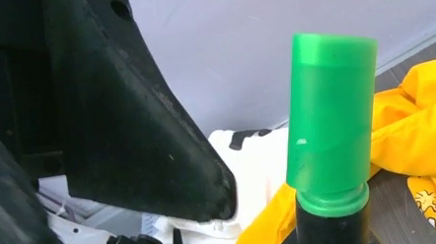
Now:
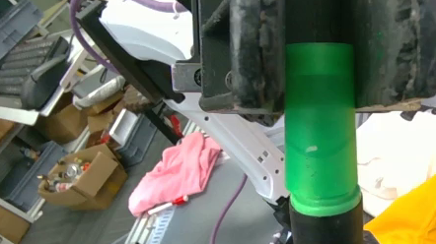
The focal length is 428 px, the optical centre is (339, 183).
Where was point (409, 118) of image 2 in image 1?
[238, 147]
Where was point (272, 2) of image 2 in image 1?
moved
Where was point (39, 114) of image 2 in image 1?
out of view
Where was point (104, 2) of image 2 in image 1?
out of view
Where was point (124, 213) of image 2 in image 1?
out of view
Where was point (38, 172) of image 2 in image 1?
out of view
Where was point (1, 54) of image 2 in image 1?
out of view
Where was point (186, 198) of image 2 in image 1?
out of view
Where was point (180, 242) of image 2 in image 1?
out of view
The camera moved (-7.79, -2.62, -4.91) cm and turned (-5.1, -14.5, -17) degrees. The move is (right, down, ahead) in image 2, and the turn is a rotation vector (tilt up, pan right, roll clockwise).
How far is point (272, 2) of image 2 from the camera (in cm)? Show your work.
Match in image 1: it moved, so can't triangulate
Estimated depth ≈ 6.1 cm
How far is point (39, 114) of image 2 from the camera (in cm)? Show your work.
Match in image 1: out of view, so can't triangulate
Estimated depth ≈ 65.6 cm
